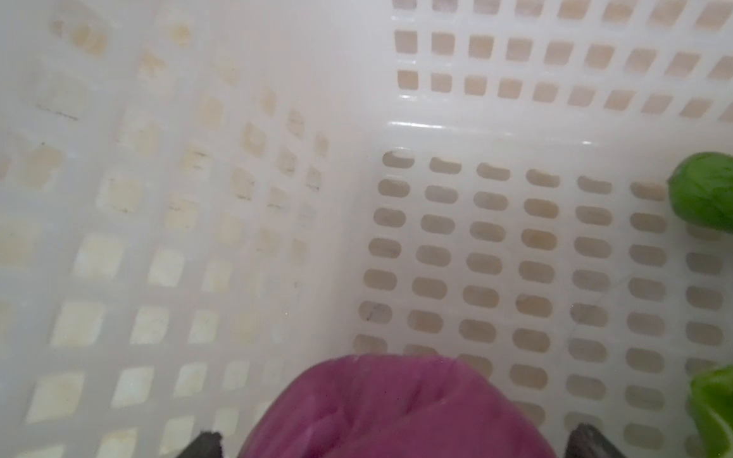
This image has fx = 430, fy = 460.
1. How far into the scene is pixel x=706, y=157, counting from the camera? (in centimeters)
approx. 12.1 cm
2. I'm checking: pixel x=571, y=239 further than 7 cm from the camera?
yep
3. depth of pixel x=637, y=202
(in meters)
approx. 0.136 m
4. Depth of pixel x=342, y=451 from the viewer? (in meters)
approx. 0.083 m
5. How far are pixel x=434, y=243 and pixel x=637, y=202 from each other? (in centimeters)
approx. 6.9 cm
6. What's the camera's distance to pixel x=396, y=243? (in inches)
approx. 5.9 in
